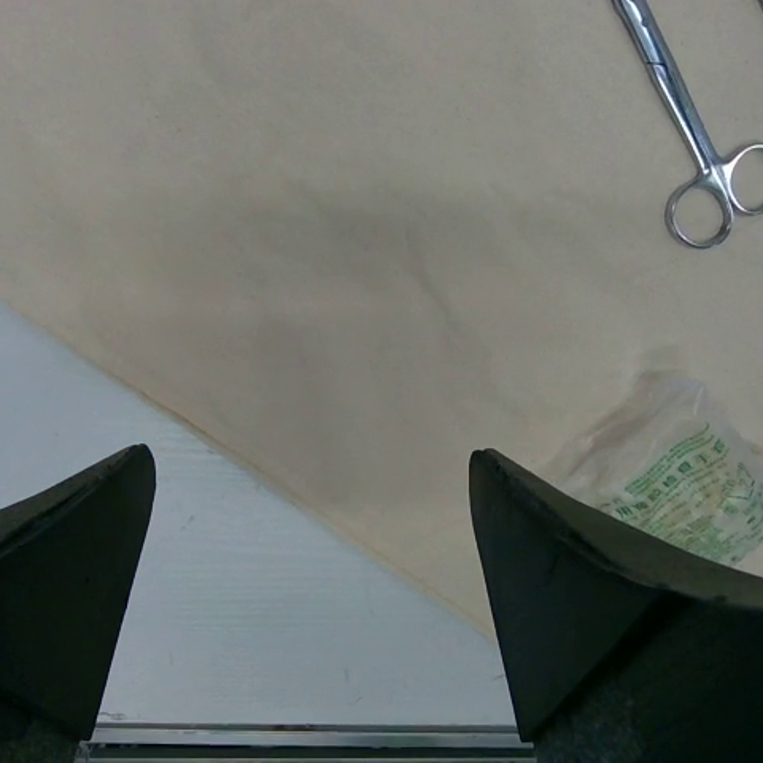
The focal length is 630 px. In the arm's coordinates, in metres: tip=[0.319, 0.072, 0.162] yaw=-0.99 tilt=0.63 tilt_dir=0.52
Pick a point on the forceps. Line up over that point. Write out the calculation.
Forceps: pixel (695, 143)
Going straight down, the gripper lands at: (313, 348)
Offset right in the picture ≈ 0.167 m
Offset up in the picture ≈ 0.092 m
Picture right, in the arm's axes = (cos(yaw), sin(yaw)) = (cos(-0.99), sin(-0.99)) = (0.549, -0.836)
Picture up, in the arm's axes = (-sin(yaw), cos(yaw)) = (0.836, 0.549)
Move = offset right · picture right + offset up · picture up = 0.167 · (0.549, -0.836) + 0.092 · (0.836, 0.549) = (0.169, -0.089) m
Goal = tip + move = (0.319, 0.072) + (0.169, -0.089) = (0.488, -0.017) m
Length of the move = √(0.169² + (-0.089)²) = 0.191 m
Lined up before moving (within 0.02 m)? 0.191 ≥ 0.02, so no
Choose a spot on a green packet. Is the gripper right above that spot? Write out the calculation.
Green packet: pixel (695, 477)
Going straight down, the gripper lands at: (313, 348)
Offset right in the picture ≈ 0.175 m
Offset up in the picture ≈ -0.055 m
Picture right, in the arm's axes = (cos(yaw), sin(yaw)) = (cos(-0.99), sin(-0.99)) = (0.549, -0.836)
Picture up, in the arm's axes = (-sin(yaw), cos(yaw)) = (0.836, 0.549)
Move = offset right · picture right + offset up · picture up = 0.175 · (0.549, -0.836) + (-0.055) · (0.836, 0.549) = (0.050, -0.176) m
Goal = tip + move = (0.319, 0.072) + (0.050, -0.176) = (0.369, -0.104) m
Length of the move = √(0.050² + (-0.176)²) = 0.183 m
Lined up (within 0.02 m)? 0.183 ≥ 0.02, so no
